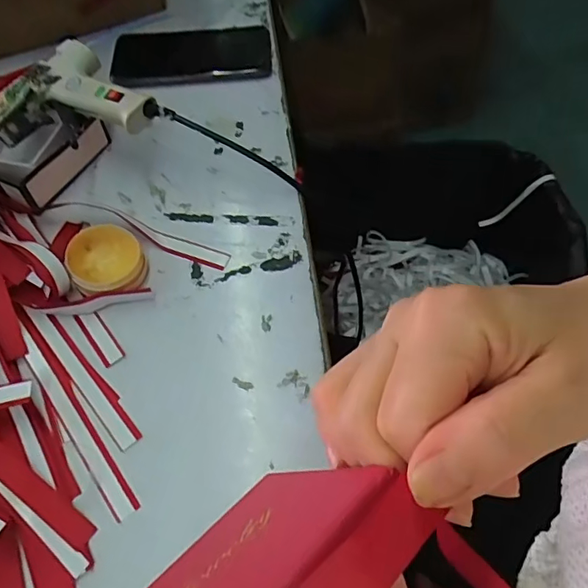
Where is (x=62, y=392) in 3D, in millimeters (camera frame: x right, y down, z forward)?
(-155, 66, 341)

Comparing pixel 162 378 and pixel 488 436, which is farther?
pixel 162 378

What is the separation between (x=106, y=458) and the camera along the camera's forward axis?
0.318m

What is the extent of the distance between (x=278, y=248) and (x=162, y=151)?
0.155 m

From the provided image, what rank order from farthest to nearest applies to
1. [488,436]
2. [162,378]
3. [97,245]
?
[97,245] > [162,378] > [488,436]

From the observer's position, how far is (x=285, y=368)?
343mm

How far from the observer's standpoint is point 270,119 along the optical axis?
1.555 feet

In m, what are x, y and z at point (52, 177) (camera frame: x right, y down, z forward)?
(-0.198, -0.096, 0.419)

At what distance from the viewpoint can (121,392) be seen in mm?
340

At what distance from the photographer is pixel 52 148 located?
41.0cm

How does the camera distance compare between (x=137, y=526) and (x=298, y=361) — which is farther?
(x=298, y=361)

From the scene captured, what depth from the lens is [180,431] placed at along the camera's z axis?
326 millimetres

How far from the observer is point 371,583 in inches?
4.92

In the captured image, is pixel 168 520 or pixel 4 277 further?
pixel 4 277

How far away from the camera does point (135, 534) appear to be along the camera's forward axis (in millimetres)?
294

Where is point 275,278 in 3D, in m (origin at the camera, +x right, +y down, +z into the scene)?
(-0.014, -0.011, 0.382)

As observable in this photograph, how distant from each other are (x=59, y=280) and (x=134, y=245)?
57 millimetres

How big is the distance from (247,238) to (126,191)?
0.122 m

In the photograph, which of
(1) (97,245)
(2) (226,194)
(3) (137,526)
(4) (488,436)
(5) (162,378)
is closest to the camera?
(4) (488,436)

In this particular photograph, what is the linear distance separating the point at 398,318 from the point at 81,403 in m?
0.257

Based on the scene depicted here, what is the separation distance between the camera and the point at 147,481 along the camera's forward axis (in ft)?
1.018

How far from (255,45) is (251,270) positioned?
0.833 feet

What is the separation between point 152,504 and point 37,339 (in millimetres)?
145
